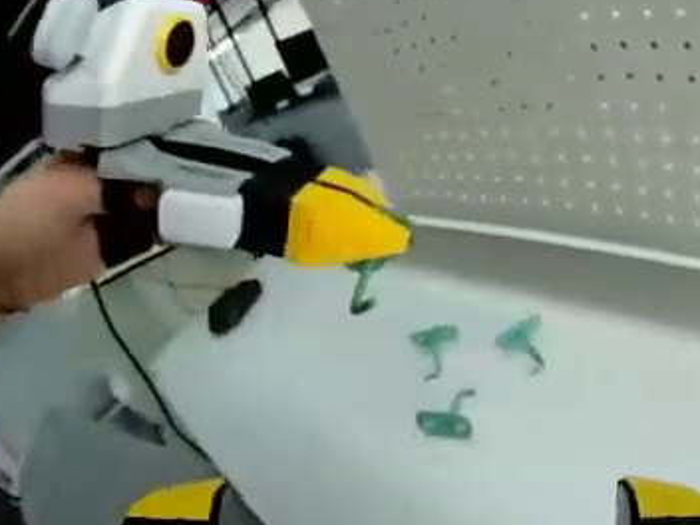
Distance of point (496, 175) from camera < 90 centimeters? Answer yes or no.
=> yes
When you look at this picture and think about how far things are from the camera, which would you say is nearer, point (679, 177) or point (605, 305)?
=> point (679, 177)
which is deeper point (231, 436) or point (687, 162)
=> point (231, 436)
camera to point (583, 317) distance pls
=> 31.2 centimeters
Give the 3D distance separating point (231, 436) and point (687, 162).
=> 48.2 centimeters
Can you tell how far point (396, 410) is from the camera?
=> 32.8 centimeters
